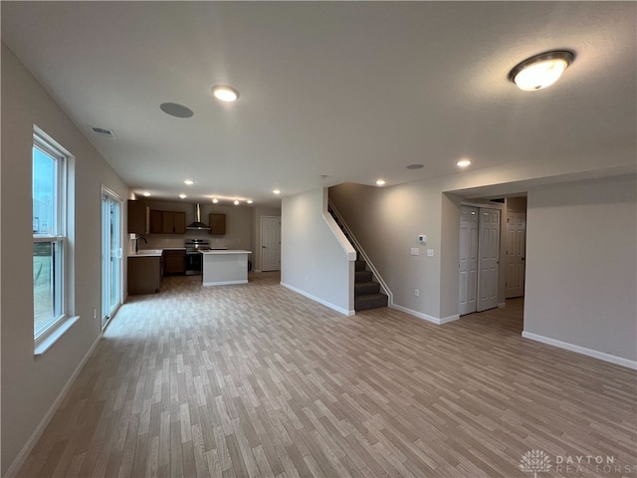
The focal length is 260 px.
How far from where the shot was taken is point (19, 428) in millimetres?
1555

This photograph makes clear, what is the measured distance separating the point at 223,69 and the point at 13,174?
4.37ft

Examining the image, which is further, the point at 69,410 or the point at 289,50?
the point at 69,410

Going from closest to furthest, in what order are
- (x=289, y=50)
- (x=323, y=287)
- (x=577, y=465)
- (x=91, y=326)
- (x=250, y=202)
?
1. (x=289, y=50)
2. (x=577, y=465)
3. (x=91, y=326)
4. (x=323, y=287)
5. (x=250, y=202)

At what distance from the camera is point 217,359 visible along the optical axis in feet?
9.55

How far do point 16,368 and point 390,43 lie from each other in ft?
9.07

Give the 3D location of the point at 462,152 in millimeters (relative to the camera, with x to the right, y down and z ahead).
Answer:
(1649, -987, 2988)

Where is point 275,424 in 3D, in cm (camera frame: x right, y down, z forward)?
(-32, 138, 193)

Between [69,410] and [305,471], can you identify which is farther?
[69,410]

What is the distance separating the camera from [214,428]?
188cm

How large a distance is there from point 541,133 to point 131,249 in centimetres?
799

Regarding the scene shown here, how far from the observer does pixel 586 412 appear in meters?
2.11

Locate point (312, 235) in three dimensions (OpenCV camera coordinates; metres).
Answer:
(-0.15, -0.08, 5.86)

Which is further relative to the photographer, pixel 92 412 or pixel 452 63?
pixel 92 412

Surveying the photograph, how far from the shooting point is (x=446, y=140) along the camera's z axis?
2631mm

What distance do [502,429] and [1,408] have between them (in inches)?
123

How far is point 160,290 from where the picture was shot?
6.52m

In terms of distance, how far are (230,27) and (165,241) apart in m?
9.24

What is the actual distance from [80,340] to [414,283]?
4716mm

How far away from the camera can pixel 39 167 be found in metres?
2.09

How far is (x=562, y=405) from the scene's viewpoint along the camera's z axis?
7.19 feet

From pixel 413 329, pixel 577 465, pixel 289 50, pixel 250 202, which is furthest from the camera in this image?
pixel 250 202

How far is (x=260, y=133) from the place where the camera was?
2.53 metres
